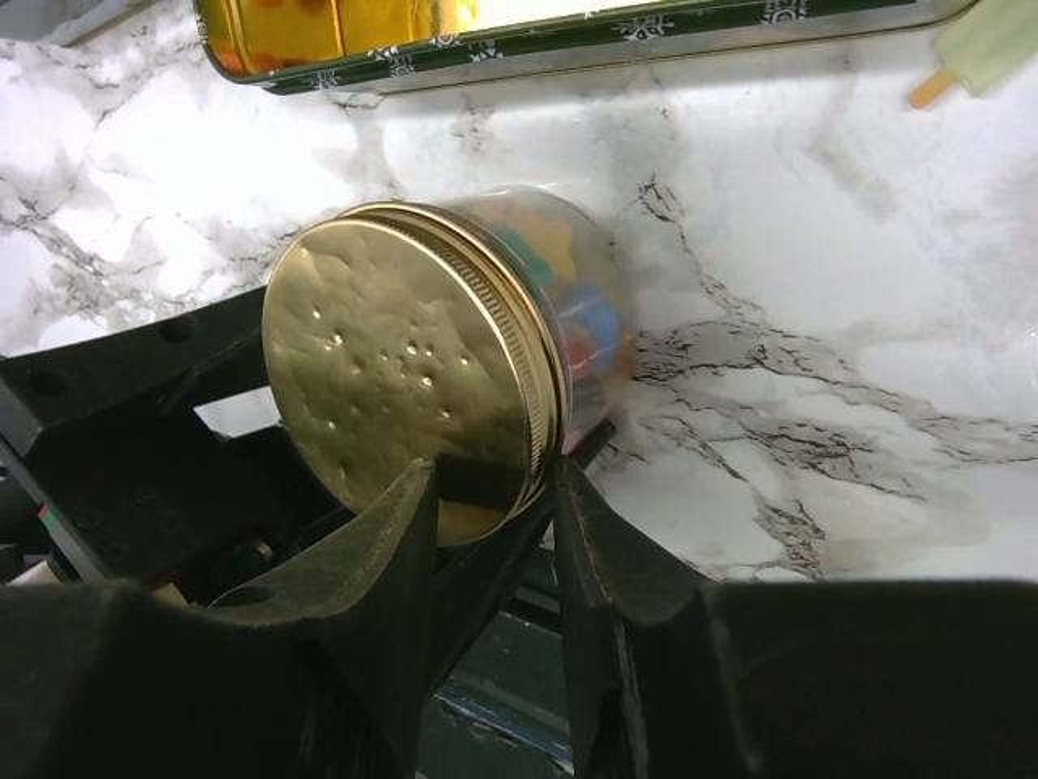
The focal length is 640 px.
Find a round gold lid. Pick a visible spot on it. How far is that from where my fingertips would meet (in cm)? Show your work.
Where the fingertips would meet: pixel (497, 477), depth ~ 14.9 cm
Round gold lid: pixel (401, 349), depth ~ 14.1 cm
Ahead = object depth - fingertip depth = 14.1 - 14.9 = -0.8 cm
Right of the fingertips ~ -2.1 cm
Down from the fingertips ~ -2.9 cm
Straight-line distance = sqrt(ahead**2 + right**2 + down**2) = sqrt((-0.8)**2 + (-2.1)**2 + (-2.9)**2) = 3.7 cm
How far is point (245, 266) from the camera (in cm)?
26.1
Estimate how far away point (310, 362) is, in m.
0.160
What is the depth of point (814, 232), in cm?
15.2
